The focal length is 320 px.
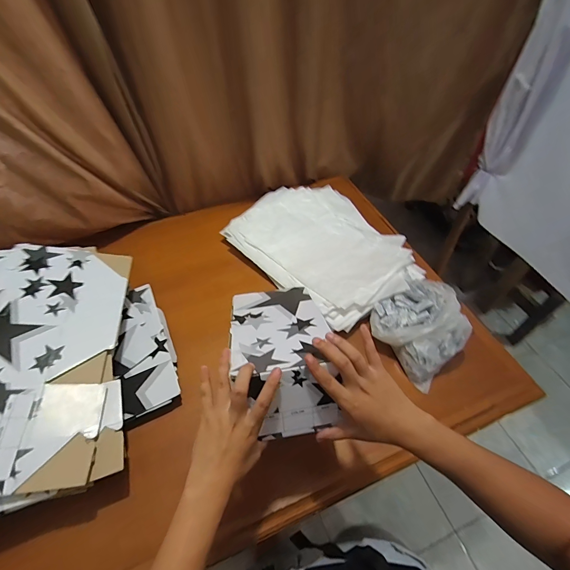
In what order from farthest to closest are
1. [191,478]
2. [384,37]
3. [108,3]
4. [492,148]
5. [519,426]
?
[519,426], [492,148], [384,37], [108,3], [191,478]

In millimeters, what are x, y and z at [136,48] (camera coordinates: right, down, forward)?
(-278, -443, 599)

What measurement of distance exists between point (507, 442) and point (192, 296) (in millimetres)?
1263

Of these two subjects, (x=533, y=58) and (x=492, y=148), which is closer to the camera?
(x=533, y=58)

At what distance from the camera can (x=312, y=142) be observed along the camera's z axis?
0.872m

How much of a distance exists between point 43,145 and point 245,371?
58.7 centimetres

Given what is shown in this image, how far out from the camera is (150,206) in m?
0.852

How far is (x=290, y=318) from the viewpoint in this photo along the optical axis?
0.508m

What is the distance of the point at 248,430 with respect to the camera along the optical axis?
356 mm

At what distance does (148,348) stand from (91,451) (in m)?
0.195

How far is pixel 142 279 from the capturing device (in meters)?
0.765

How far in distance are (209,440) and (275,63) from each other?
745 mm

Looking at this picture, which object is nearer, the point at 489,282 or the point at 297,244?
the point at 297,244

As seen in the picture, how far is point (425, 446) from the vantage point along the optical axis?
1.152ft

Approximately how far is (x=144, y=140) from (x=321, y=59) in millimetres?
439

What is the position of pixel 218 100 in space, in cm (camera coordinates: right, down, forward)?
(-14.7, -41.1, 70.9)

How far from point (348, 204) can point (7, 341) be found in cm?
77.7

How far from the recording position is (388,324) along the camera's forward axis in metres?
0.625

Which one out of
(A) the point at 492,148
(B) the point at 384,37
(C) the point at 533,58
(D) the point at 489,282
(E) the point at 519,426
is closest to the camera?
(C) the point at 533,58

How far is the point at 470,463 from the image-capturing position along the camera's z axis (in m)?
0.336

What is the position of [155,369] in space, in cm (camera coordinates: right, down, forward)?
(-24.1, 15.7, 59.1)

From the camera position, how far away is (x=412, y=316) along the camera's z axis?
24.56 inches
